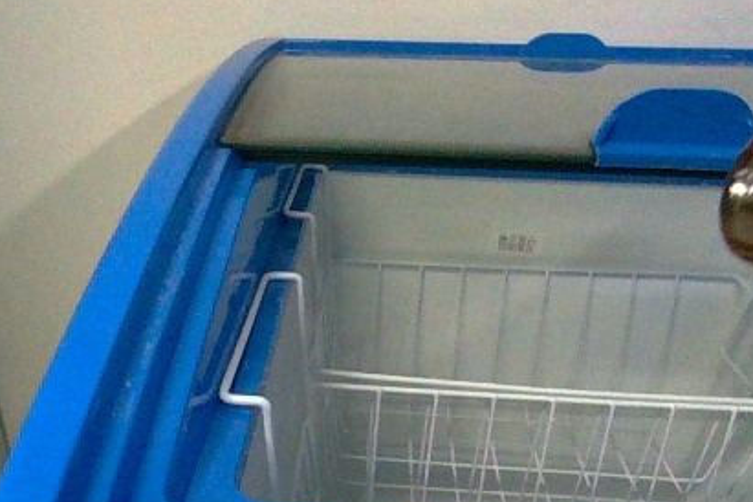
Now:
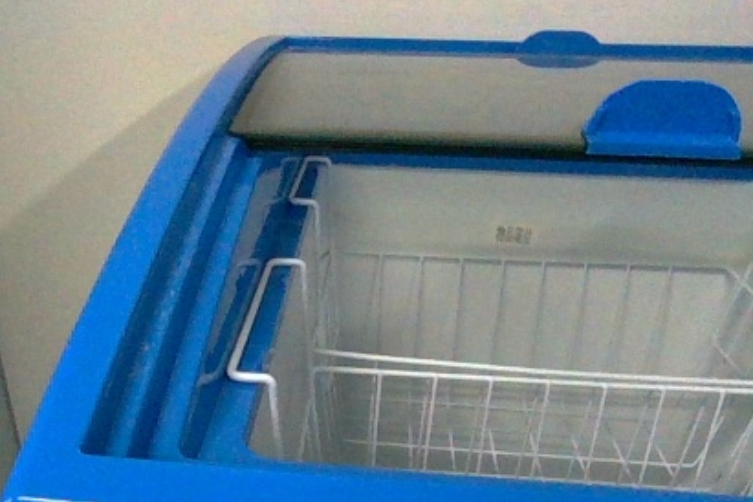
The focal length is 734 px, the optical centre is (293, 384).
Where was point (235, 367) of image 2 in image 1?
[228, 389]
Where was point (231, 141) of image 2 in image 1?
[223, 152]
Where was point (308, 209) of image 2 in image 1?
[304, 222]
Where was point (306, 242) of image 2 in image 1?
[303, 255]
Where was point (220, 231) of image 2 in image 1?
[211, 250]
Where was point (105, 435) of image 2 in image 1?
[83, 482]
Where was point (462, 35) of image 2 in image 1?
[463, 37]
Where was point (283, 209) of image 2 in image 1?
[278, 221]
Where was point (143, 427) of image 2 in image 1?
[127, 467]
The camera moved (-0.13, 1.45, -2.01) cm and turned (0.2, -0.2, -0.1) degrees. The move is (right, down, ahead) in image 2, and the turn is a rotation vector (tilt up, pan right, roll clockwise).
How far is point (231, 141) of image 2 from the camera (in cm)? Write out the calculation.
Same point in image 1: (223, 152)
Lens distortion: small
Without the rotation = (223, 152) rotated by (-0.2, 0.2, 0.1) degrees = (226, 155)
Disparity in y = 155 - 141 = 14 px
Pixels from centre = 155 - 384 = -229 px
Depth = (focal length * move down - pixels from centre * move ahead) / disparity = (734 * 1.45 - (-229) * (-2.01)) / 14 = (1064.3 - 460.29) / 14 = 604.01 / 14 = 43.1 cm
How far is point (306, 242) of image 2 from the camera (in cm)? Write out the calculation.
Same point in image 1: (303, 255)
Lens distortion: small
Without the rotation = (303, 255) rotated by (-0.2, 0.2, 0.1) degrees = (306, 258)
Disparity in y = 258 - 242 = 16 px
Pixels from centre = 258 - 384 = -126 px
Depth = (focal length * move down - pixels from centre * move ahead) / disparity = (734 * 1.45 - (-126) * (-2.01)) / 16 = (1064.3 - 253.26) / 16 = 811.04 / 16 = 50.7 cm
